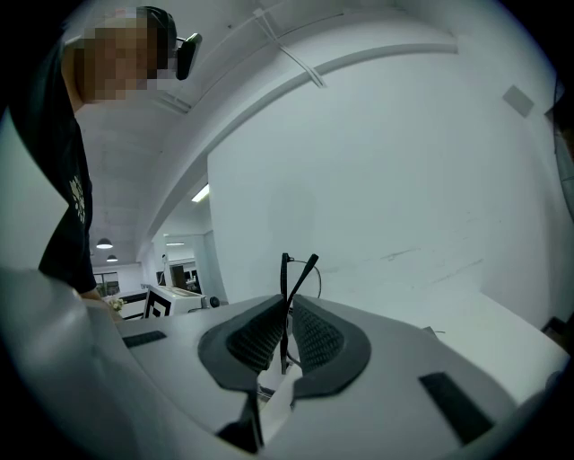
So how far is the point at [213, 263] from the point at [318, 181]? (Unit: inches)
about 181.6 in

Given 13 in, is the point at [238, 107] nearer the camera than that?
no

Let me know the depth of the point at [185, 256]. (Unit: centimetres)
about 395.7 cm

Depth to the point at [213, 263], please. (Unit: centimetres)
about 409.4 cm

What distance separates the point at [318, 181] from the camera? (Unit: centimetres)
about 57.9 cm

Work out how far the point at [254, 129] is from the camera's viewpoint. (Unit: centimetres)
about 76.7 cm

